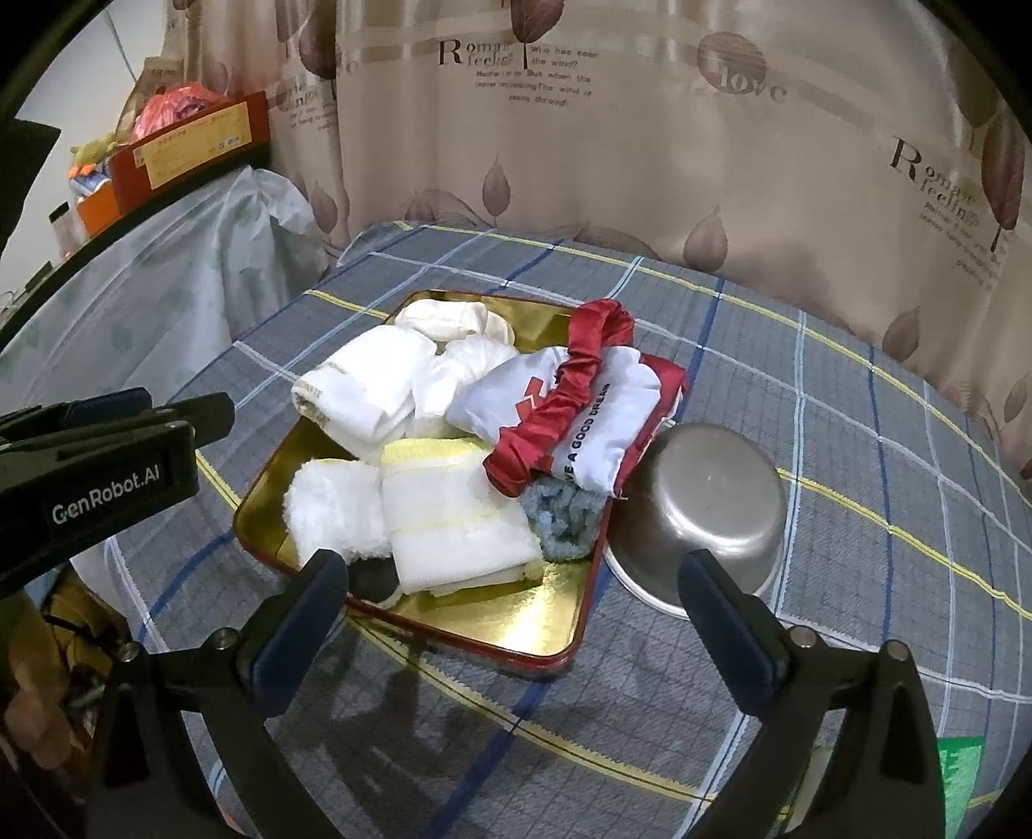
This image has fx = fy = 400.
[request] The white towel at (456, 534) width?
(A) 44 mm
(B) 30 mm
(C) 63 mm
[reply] C
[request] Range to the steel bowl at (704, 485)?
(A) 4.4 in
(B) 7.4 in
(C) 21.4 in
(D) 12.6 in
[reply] B
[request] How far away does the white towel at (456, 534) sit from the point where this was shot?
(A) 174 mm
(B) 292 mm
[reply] A
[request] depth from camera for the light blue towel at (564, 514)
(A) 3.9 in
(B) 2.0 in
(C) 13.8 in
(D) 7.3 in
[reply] D
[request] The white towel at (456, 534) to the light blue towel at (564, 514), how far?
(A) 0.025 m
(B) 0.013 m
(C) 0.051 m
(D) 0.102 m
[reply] C
